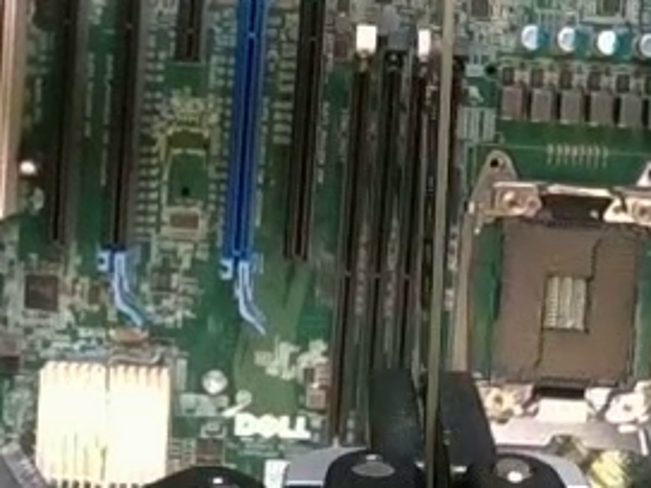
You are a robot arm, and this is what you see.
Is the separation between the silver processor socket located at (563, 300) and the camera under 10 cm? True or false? False.
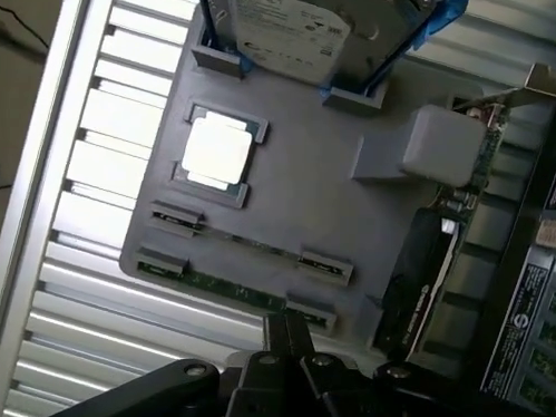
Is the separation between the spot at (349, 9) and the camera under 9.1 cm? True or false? False.
